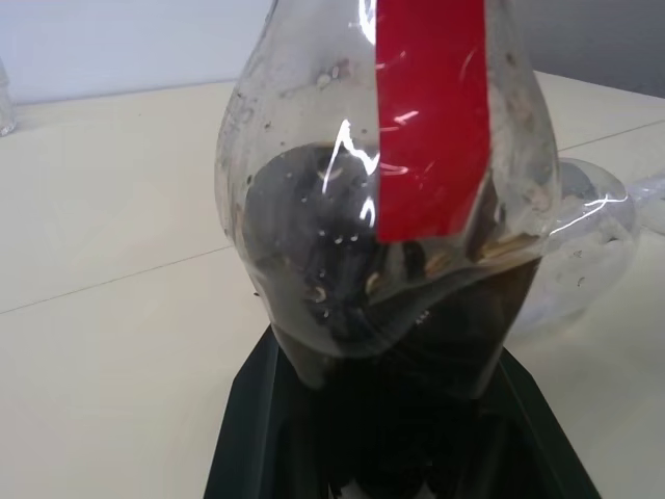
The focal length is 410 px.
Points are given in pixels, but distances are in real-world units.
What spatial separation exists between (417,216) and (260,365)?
3.6 cm

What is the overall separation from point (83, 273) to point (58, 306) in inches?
0.97

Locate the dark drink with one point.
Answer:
[416, 333]

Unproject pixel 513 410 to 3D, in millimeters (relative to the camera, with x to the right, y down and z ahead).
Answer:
(29, 25, 65)

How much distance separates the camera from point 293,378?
66 mm

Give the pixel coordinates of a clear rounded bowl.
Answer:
(586, 244)

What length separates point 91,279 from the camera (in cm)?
21.0

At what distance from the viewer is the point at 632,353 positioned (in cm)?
16.7

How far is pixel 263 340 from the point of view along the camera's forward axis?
0.075m

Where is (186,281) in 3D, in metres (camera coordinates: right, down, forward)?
(-0.073, 0.015, 0.208)

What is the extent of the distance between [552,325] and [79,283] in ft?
0.737

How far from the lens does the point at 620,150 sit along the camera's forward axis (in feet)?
1.185

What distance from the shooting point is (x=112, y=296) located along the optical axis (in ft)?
0.651

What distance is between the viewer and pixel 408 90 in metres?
0.066

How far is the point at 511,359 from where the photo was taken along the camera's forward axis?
3.01 inches

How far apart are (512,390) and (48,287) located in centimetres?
22.0

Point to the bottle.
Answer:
(400, 198)
